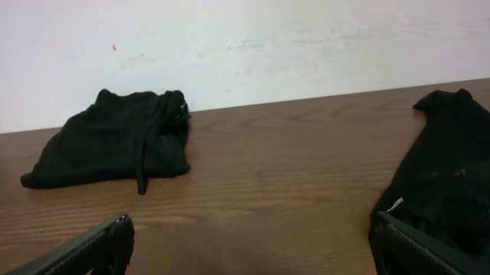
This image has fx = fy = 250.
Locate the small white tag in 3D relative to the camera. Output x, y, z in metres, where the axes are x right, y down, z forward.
(0.195, 0.082, 0.316)
